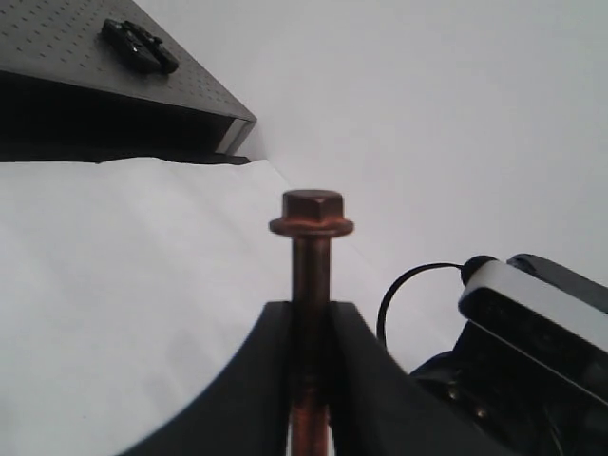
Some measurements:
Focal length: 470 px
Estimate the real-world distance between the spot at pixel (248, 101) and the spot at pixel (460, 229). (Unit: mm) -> 430 mm
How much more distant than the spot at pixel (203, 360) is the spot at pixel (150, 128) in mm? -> 243 mm
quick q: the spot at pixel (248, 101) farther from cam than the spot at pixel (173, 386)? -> yes
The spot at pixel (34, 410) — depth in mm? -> 266 mm
